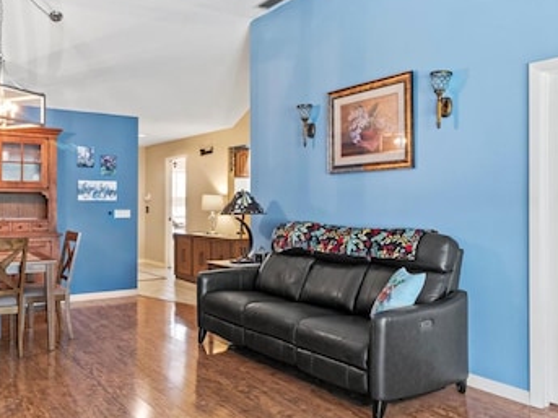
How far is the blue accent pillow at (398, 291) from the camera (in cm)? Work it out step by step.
Endpoints: (403, 267), (374, 315)
Physical size ≈ 32.2 cm
Apparent size = sqrt((403 - 374)^2 + (315 - 267)^2) = 56 px
Focal length ≈ 530 px
Depth = focal length * physical size / apparent size = 530 * 32.2 / 56 = 304.8 cm
